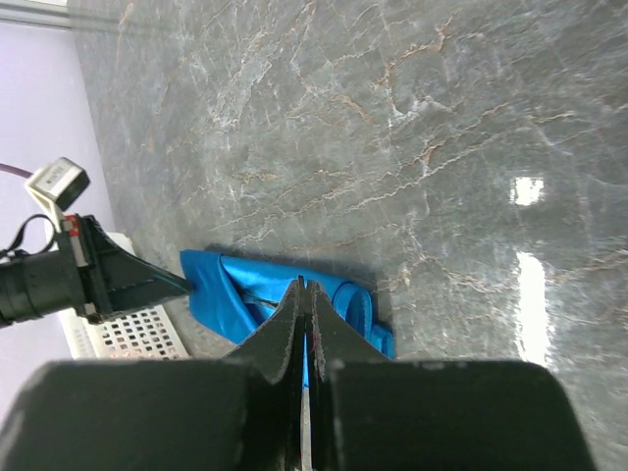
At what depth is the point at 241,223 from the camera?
1.099 feet

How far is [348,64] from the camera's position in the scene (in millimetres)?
212

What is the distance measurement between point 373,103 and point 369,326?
0.13 meters

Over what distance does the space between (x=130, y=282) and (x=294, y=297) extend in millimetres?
298

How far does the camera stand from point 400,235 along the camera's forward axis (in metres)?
0.21

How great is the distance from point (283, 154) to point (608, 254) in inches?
7.74

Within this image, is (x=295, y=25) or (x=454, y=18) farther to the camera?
(x=295, y=25)

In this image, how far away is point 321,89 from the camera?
0.23 m

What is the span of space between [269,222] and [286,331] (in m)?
0.21

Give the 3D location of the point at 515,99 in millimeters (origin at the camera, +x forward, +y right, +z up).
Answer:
(152, 81, 55)

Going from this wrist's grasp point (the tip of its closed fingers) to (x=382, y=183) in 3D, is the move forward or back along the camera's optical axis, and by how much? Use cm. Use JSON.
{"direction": "forward", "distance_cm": 6.2}

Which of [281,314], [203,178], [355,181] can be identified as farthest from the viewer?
[203,178]

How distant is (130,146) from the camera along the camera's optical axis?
1.713 feet

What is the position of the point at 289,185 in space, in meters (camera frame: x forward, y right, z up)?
(0.273, -0.016, 0.036)

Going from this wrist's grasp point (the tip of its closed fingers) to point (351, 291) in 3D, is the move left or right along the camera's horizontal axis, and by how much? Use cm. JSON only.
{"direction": "right", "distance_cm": 2.5}

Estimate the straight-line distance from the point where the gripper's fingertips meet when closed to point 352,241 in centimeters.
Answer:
9.4

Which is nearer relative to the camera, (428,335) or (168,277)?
(428,335)

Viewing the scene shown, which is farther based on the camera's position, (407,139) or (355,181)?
(355,181)

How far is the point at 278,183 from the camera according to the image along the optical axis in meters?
0.28

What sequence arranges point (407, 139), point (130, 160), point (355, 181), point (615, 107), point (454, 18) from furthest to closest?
1. point (130, 160)
2. point (355, 181)
3. point (407, 139)
4. point (454, 18)
5. point (615, 107)

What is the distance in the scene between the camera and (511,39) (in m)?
0.15

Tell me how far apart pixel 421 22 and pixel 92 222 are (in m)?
0.33

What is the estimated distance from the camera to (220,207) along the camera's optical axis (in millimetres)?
359

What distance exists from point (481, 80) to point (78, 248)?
345 mm

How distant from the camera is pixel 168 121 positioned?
1.341 feet

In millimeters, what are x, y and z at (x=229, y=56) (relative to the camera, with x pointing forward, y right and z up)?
(298, -65, 141)

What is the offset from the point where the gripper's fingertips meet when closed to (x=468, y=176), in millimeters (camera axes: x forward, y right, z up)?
(24, 73, 48)
